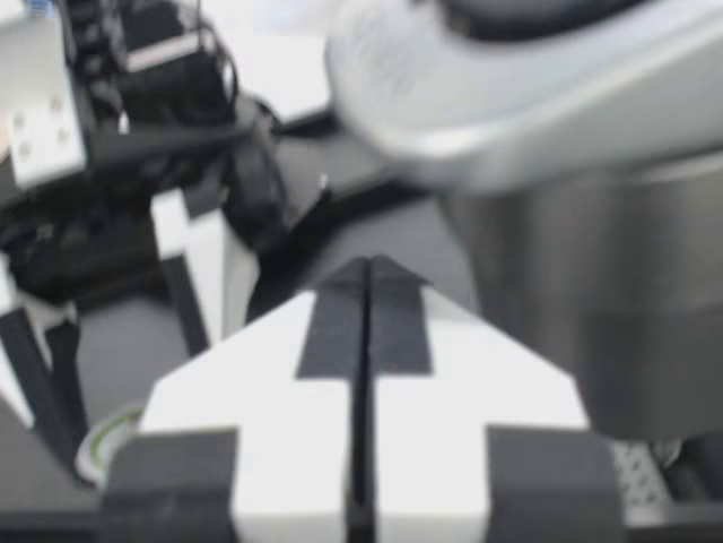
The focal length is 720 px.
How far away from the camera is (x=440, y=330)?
0.278 ft

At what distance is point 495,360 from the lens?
0.254 feet

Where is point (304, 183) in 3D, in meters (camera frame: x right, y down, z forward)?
(-0.048, -0.088, 0.650)

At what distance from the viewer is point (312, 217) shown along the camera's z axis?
62.6 cm

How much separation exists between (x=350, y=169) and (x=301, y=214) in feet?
0.354

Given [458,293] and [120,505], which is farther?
[458,293]

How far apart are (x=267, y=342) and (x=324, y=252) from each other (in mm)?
527

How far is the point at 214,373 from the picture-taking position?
76mm

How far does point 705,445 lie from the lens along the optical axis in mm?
370

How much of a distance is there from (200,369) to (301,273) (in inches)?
20.44

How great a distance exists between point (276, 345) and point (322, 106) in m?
0.722

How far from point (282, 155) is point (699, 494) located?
1.579 feet

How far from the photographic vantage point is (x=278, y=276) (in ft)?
1.963

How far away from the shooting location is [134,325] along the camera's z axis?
592 mm

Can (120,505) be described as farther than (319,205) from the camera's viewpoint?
No

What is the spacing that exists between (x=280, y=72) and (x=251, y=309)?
0.428m

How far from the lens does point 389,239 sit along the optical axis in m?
0.601

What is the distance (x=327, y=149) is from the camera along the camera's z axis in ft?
2.417

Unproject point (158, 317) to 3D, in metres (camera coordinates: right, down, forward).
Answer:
(-0.164, 0.029, 0.593)

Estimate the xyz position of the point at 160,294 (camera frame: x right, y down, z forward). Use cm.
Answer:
(-16.9, 1.1, 61.8)
